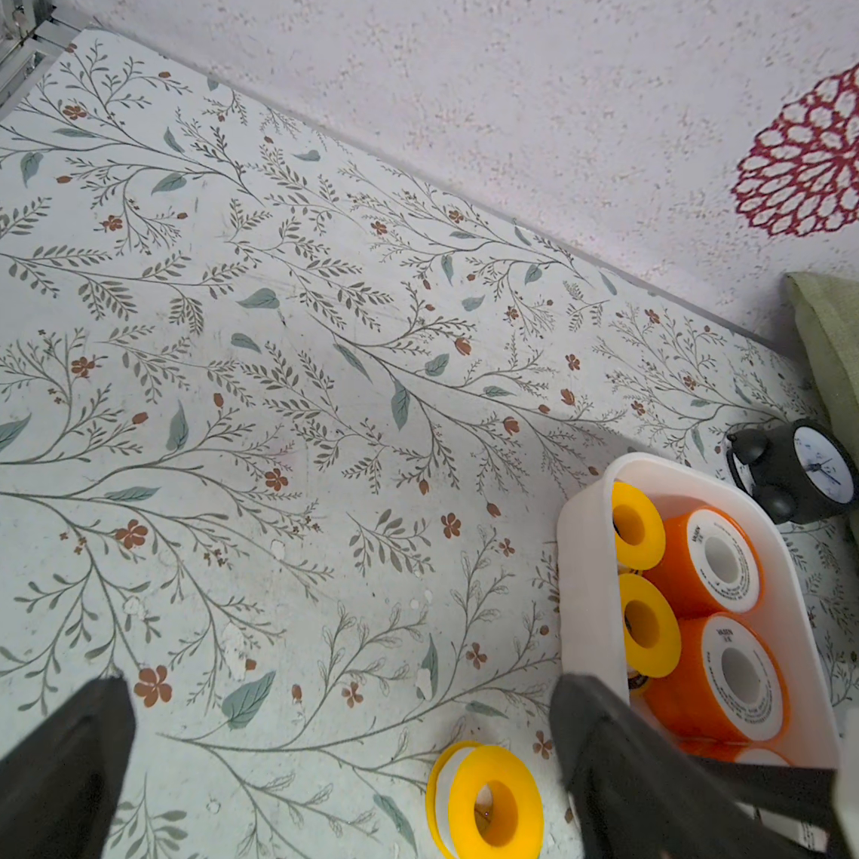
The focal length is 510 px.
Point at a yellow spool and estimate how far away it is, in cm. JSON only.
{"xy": [504, 841], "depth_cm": 26.4}
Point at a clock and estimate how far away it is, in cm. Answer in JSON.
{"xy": [790, 464], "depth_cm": 45.1}
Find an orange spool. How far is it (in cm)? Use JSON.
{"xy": [704, 577], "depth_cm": 34.1}
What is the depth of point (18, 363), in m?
0.30
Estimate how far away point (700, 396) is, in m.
0.49
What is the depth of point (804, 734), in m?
0.32
